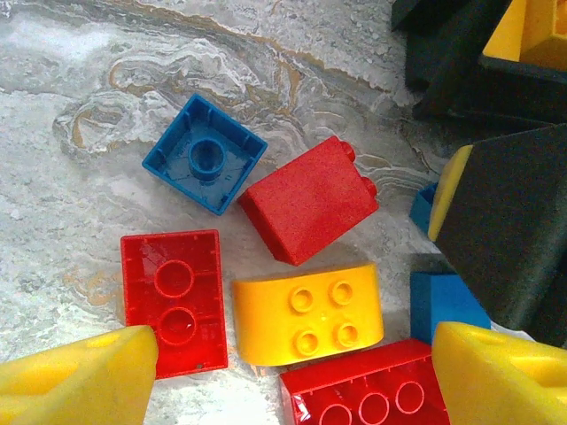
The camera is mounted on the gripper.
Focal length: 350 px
If I tell a helper to swap the yellow lego located at [299, 318] with the small blue lego located at [205, 155], in which direction would they carry the yellow lego located at [299, 318] across the image, right or left? -> left
Which of the small blue lego located at [205, 155] or the yellow lego located at [299, 318] survives longer if the picture is cropped upward from its bottom? -> the small blue lego
If the gripper were directly over the small blue lego located at [205, 155] but should be over the yellow lego located at [299, 318], which way should it shift to correct the error, right or left? -> right
If the gripper ignored the item closer to the image's bottom edge, which of the red lego located at [170, 269] or the small blue lego located at [205, 155] would it pick? -> the small blue lego
